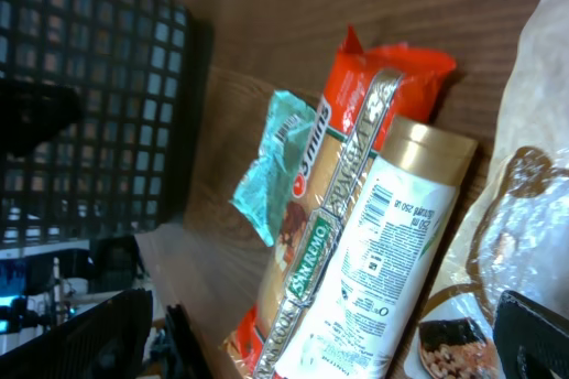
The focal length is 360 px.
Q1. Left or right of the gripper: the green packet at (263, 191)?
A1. left

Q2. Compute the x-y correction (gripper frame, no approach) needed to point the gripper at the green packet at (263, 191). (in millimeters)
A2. 54 left; 75 down

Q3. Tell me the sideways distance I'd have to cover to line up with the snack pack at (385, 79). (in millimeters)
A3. 39 right

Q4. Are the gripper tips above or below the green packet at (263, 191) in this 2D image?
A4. below

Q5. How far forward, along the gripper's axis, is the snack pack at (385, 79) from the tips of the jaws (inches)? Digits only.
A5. 5.9

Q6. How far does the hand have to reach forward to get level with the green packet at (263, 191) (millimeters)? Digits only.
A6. 223

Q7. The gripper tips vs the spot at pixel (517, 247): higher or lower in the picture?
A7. lower

